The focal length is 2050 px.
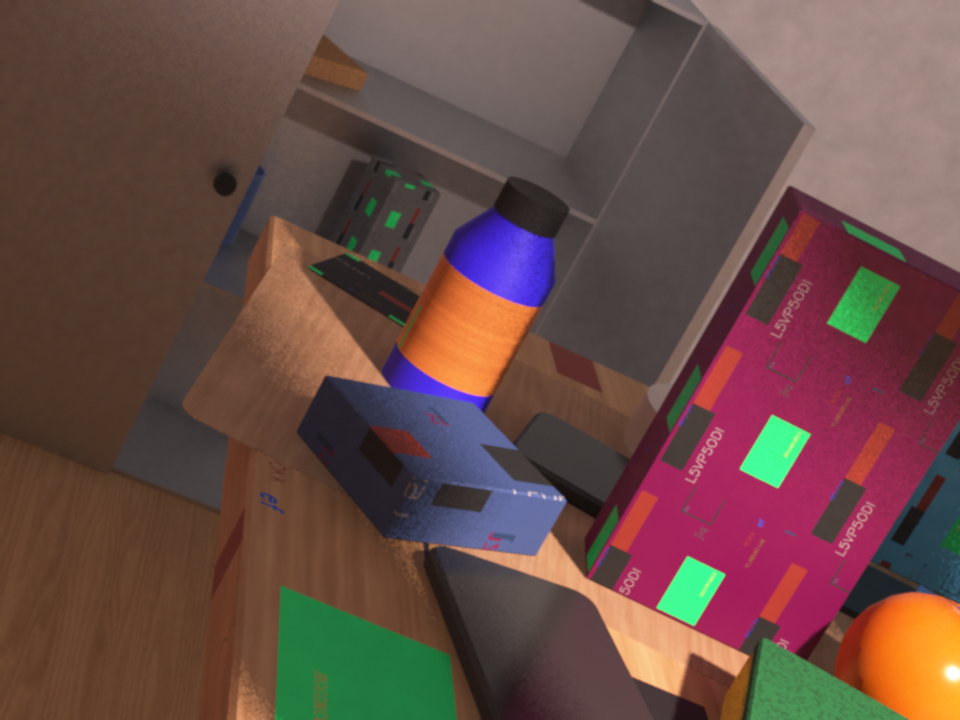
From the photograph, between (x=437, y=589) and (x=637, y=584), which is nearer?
(x=437, y=589)

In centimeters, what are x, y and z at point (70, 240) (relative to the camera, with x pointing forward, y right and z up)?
(242.5, -48.5, 14.2)

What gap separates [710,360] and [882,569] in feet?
0.85

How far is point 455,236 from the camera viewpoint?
0.88m

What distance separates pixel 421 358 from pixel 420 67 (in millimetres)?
1830

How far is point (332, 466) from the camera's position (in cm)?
77.3

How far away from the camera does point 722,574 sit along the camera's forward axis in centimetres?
80.0

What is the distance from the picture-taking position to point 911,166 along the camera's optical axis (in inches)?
145.74

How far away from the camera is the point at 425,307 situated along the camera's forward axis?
0.88 meters

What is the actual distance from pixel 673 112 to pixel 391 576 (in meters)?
1.75

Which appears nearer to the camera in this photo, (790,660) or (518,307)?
(790,660)

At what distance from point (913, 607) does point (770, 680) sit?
8.6 centimetres

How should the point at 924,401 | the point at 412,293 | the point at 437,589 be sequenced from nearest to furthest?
the point at 437,589, the point at 924,401, the point at 412,293

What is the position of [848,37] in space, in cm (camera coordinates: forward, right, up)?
(359.5, 64.7, 56.6)

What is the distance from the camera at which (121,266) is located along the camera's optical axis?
2444 millimetres

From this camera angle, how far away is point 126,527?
2.45 meters

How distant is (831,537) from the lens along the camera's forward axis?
79.4 cm
